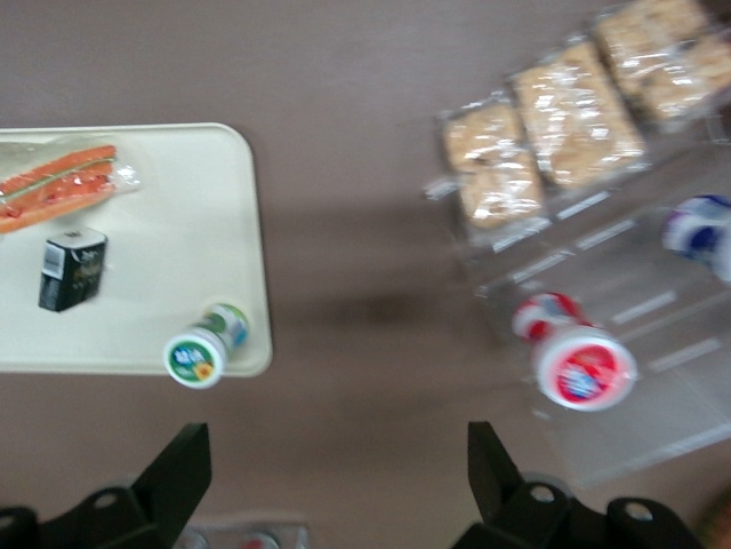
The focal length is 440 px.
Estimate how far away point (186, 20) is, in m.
0.392
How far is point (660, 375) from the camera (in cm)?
46.6
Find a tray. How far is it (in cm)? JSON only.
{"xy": [171, 229], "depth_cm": 45.2}
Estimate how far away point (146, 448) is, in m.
0.547
